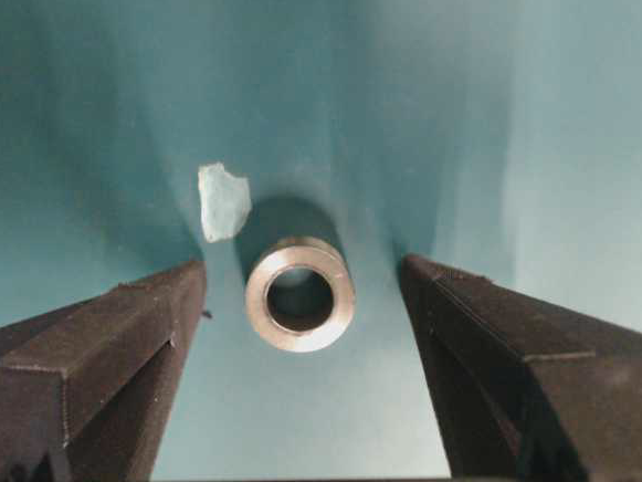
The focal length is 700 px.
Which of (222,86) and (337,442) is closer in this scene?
(222,86)

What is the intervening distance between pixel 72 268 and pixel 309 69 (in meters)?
0.07

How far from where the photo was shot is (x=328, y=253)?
156mm

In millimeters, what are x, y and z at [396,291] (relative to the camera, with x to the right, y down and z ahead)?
(18, 12, 167)

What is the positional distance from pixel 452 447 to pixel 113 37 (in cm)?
10.8

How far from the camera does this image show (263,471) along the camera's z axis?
17.8 cm

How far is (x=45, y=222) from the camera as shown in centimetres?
15.9

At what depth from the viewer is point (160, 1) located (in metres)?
0.15

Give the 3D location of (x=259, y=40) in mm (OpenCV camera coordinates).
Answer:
(-13, -43, 149)

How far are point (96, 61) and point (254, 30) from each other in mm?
34

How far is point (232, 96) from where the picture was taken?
0.500 feet

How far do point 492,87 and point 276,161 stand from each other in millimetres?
50

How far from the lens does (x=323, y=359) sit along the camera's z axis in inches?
6.73

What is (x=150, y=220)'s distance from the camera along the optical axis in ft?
0.52

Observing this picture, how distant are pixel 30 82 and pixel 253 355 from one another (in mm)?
80

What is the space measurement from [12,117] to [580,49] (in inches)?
4.89

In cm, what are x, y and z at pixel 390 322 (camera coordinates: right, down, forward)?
(1.7, 1.9, 16.9)

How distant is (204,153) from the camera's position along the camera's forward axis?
156mm

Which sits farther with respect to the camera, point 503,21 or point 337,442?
point 337,442

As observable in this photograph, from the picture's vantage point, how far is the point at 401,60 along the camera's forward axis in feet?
0.50

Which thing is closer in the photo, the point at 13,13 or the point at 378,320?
the point at 13,13
